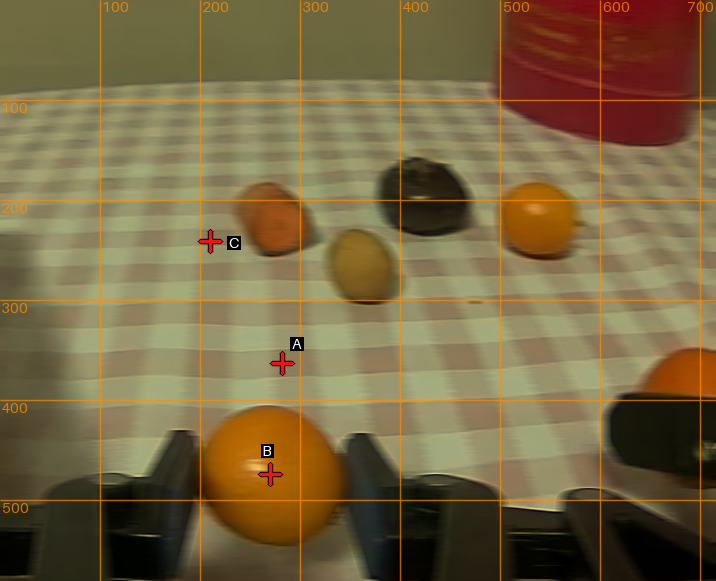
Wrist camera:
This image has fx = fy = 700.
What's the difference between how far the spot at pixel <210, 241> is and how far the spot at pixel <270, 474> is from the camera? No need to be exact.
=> 0.17 meters
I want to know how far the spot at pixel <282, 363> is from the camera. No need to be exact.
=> 0.24 meters
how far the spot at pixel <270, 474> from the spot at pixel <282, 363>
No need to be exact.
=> 0.11 meters
